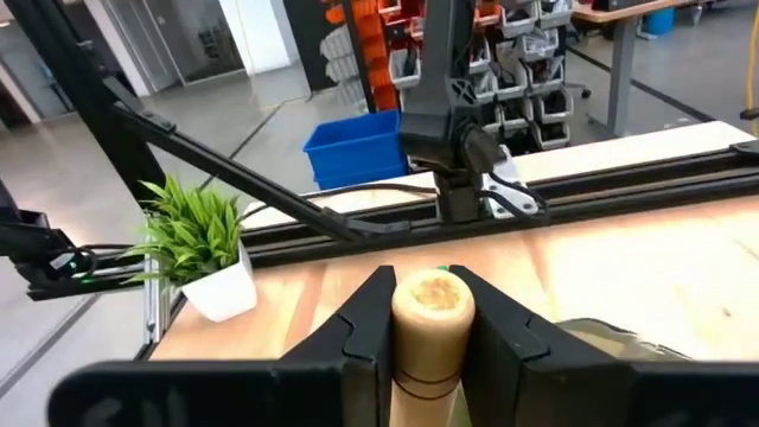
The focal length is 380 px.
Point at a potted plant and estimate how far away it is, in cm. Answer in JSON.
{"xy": [193, 229], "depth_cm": 37.5}
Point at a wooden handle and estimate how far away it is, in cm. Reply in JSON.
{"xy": [433, 300], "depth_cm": 7.8}
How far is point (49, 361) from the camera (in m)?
1.83
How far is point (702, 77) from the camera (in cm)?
265.3
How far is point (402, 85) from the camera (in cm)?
195.0
